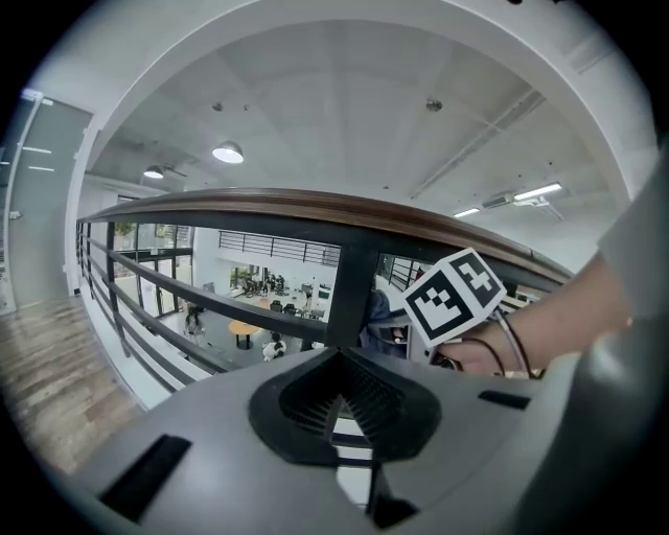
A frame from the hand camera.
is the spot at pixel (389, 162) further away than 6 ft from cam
yes
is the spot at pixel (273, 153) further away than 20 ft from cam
no
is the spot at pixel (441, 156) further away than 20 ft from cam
no
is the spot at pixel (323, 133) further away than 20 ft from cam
no
